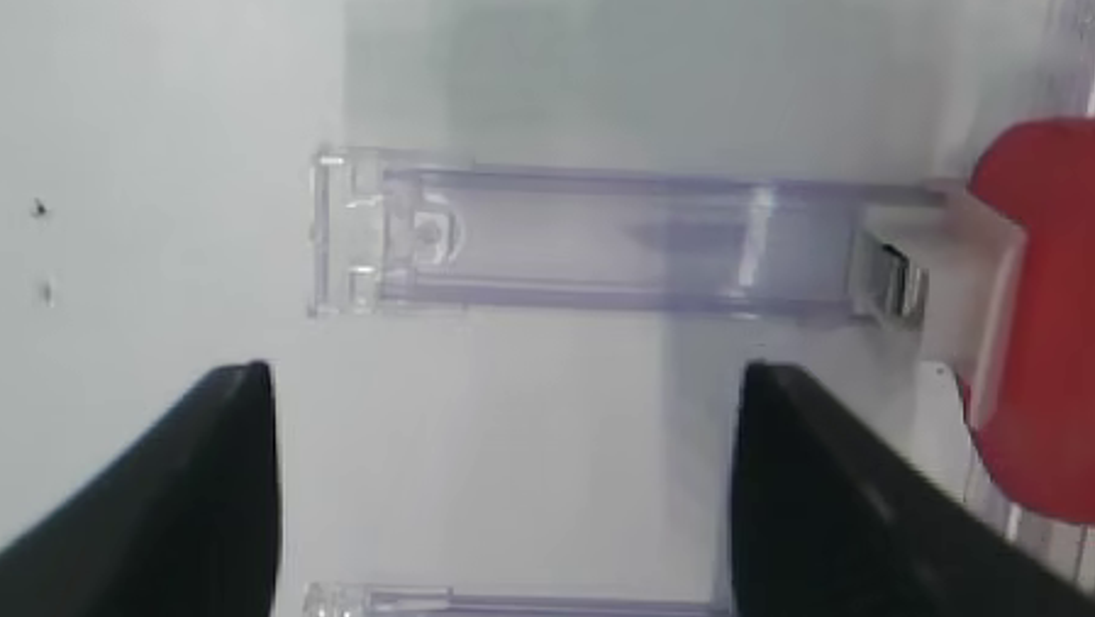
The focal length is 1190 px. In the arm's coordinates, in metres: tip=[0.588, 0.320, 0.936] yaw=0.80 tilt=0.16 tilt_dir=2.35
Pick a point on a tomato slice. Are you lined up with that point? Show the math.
Tomato slice: pixel (1081, 323)
Spot straight below the gripper: (493, 113)
Gap right in the image: about 0.106 m
Gap up in the image: about -0.028 m
Image right, in the arm's axes = (cos(yaw), sin(yaw)) = (cos(0.80), sin(0.80)) = (0.697, 0.717)
Image up, in the arm's axes = (-sin(yaw), cos(yaw)) = (-0.717, 0.697)
Move = gap right * image right + gap up * image up = 0.106 * (0.697, 0.717) + (-0.028) * (-0.717, 0.697) = (0.094, 0.056) m
Goal = tip + move = (0.588, 0.320) + (0.094, 0.056) = (0.682, 0.376) m
Distance to move = sqrt(0.094^2 + 0.056^2) = 0.109 m
Lined up (within 0.02 m)? 0.109 >= 0.02, so no
